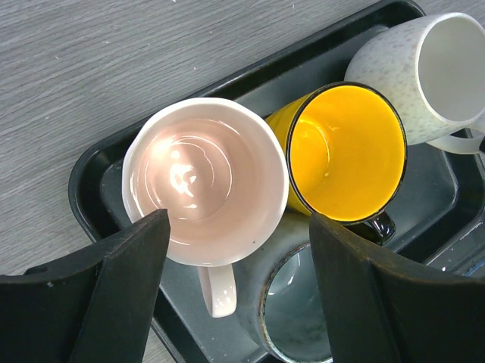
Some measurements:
Q1. One statement says the yellow cup is right of the image centre; another says it is left. Which should be accepted, the second or the first?
A1. the first

Q2. If a wipe transition reveals the image starting from the left edge, is the gripper revealed after or before the yellow cup?
A2. before

Q3. Does a leftward nudge carry the black tray seen at (435, 209) away from the centre or toward the centre of the image?
A3. toward the centre

